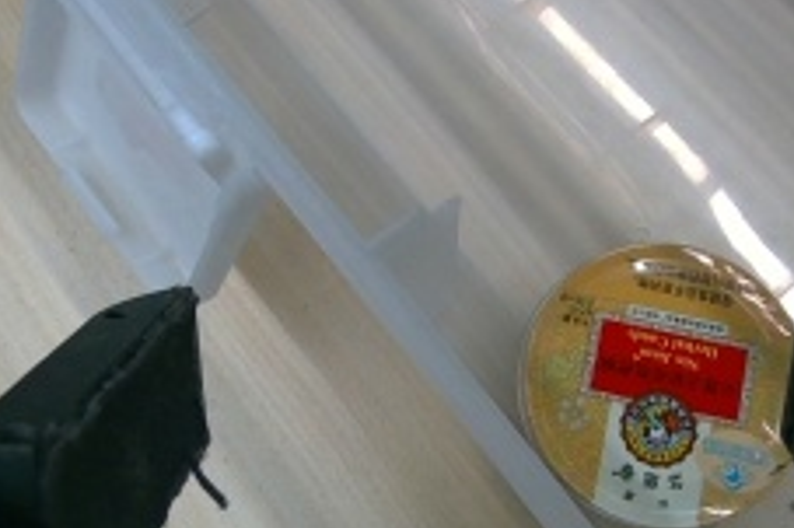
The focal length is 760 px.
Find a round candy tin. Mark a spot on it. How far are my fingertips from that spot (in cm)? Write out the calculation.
Where the fingertips would meet: at (488, 341), depth ≈ 11.2 cm
Round candy tin: at (662, 333), depth ≈ 18.4 cm
Forward = object depth − fingertip depth = 18.4 − 11.2 = 7.2 cm
Right of the fingertips ≈ 4.8 cm
Down from the fingertips ≈ 0.4 cm
Straight-line distance = √(forward² + right² + down²) = √(7.2² + 4.8² + 0.4²) = 8.7 cm
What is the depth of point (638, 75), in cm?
22.8
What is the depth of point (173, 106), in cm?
12.3
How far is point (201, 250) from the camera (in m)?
0.14
